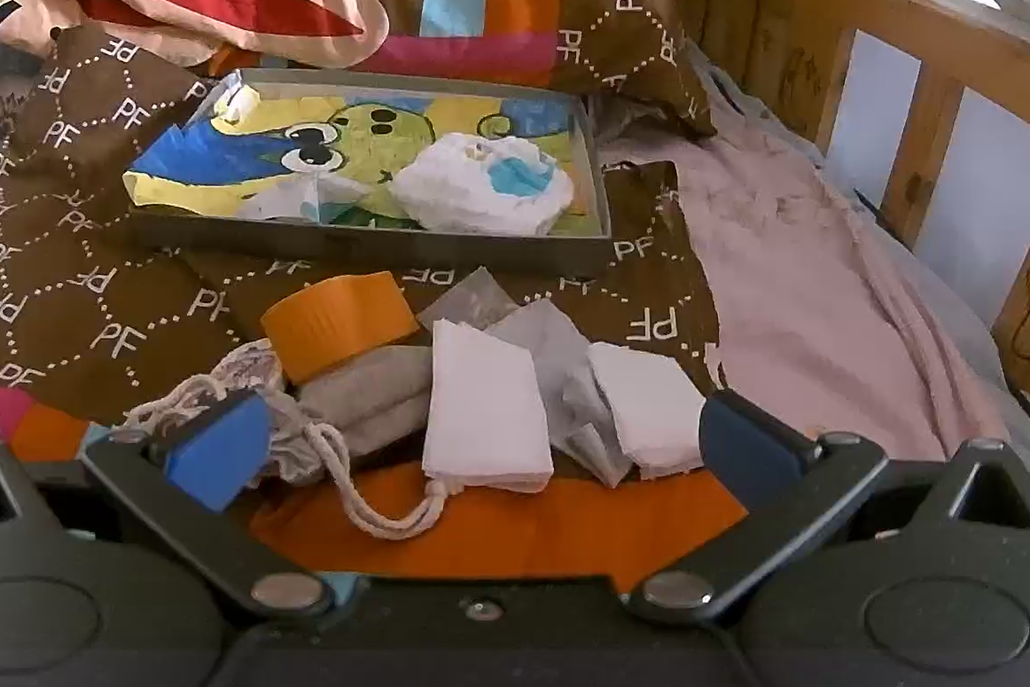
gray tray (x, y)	(369, 245)
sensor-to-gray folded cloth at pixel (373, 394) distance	0.31 metres
